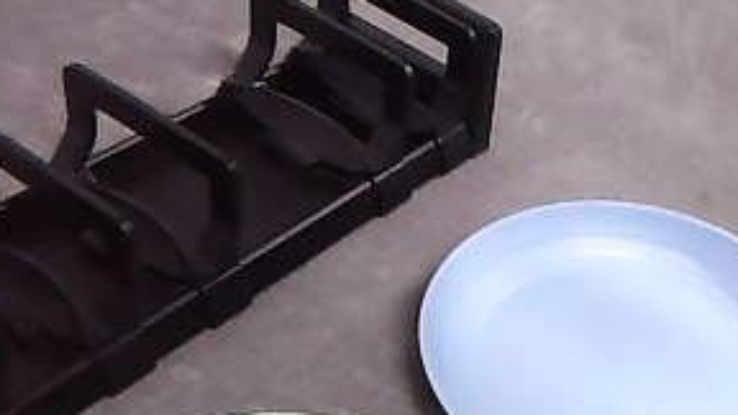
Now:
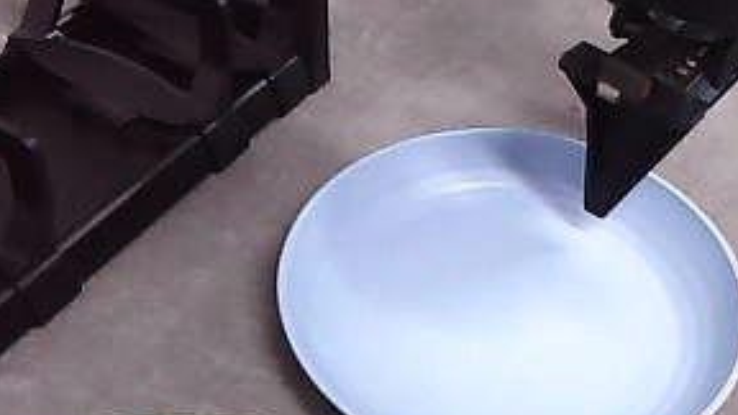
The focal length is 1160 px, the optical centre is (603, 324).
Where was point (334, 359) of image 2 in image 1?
[459, 387]
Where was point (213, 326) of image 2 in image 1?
[359, 346]
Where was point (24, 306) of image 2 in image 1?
[204, 307]
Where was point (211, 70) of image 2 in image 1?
[388, 128]
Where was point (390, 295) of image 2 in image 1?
[517, 339]
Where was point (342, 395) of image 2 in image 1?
out of view
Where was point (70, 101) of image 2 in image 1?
[264, 141]
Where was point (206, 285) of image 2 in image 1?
[357, 310]
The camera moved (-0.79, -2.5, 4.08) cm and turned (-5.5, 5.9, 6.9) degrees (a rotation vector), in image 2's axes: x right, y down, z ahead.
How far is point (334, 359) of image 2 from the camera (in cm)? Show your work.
Match in image 1: (459, 387)
Lens distortion: small
Without the rotation = (459, 387) rotated by (5.5, -5.9, -6.9) degrees = (338, 300)
Parallax in y = 300 - 359 = -59 px
Pixels from centre = 300 - 324 = -24 px
Depth = (focal length * move down - pixels from centre * move ahead) / parallax = (1160 * (-2.5) - (-24) * 4.08) / (-59) = (-2900 - (-97.92)) / (-59) = -2802.08 / (-59) = 47.5 cm
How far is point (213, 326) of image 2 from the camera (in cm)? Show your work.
Match in image 1: (359, 346)
Lens distortion: small
Without the rotation = (359, 346) rotated by (5.5, -5.9, -6.9) degrees = (229, 271)
Parallax in y = 271 - 326 = -55 px
Pixels from centre = 271 - 324 = -53 px
Depth = (focal length * move down - pixels from centre * move ahead) / parallax = (1160 * (-2.5) - (-53) * 4.08) / (-55) = (-2900 - (-216.24)) / (-55) = -2683.76 / (-55) = 48.8 cm
